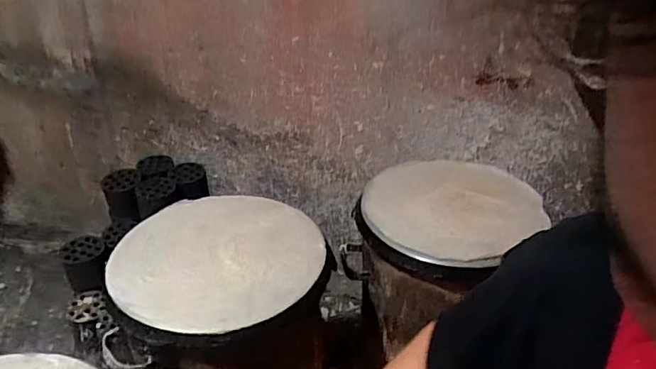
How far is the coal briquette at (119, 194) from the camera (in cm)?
130.2
